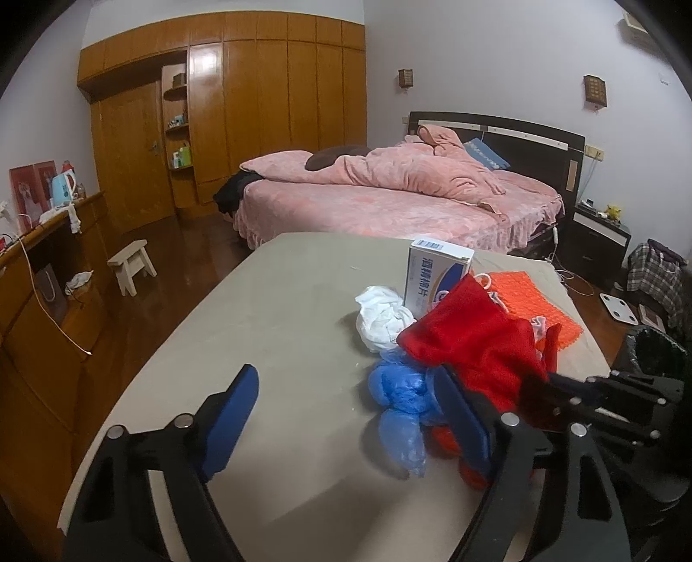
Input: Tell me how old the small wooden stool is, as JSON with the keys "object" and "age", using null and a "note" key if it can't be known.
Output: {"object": "small wooden stool", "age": null, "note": "The photo can't show how old the stool is."}
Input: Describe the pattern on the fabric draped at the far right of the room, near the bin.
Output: Plaid, with crossing dark and light lines
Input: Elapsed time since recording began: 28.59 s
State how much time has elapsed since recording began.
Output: 28.59 seconds have elapsed since recording began.
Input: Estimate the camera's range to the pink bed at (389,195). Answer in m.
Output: Looks like 1.01m.
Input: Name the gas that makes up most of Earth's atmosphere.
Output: Nitrogen
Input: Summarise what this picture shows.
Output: A robot's gripper is over a pale table holding a red cloth, a blue plastic bag, a white wad and a small box, in a bedroom with a pink-covered bed and wooden cupboards.
